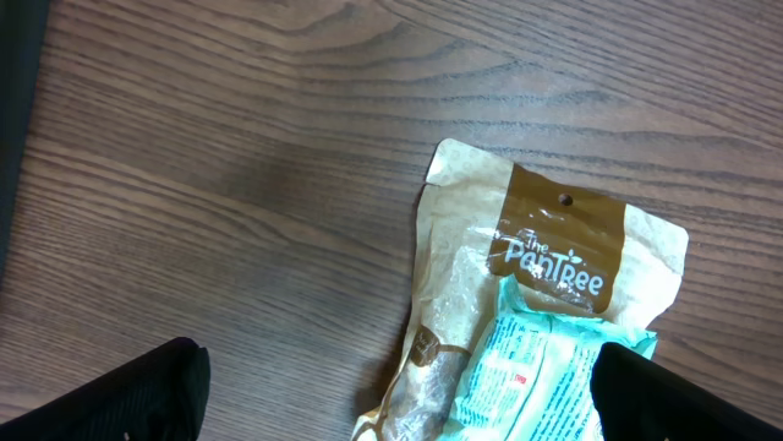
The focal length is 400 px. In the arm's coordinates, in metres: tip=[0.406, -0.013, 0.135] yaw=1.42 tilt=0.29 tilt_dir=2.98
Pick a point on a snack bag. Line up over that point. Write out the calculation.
Snack bag: at (591, 255)
Spot straight below the gripper: (391, 238)
Error right in the picture ≈ 0.107 m
Error up in the picture ≈ -0.002 m
Picture right, in the arm's axes = (cos(yaw), sin(yaw)) = (cos(1.42), sin(1.42)) = (0.150, 0.989)
Picture up, in the arm's axes = (-sin(yaw), cos(yaw)) = (-0.989, 0.150)
Move = error right * picture right + error up * picture up = 0.107 * (0.150, 0.989) + (-0.002) * (-0.989, 0.150) = (0.018, 0.106) m
New position = tip + move = (0.406, -0.013) + (0.018, 0.106) = (0.424, 0.093) m
Distance to move = sqrt(0.018^2 + 0.106^2) = 0.108 m
Lined up before the move (within 0.02 m)? 0.108 >= 0.02, so no
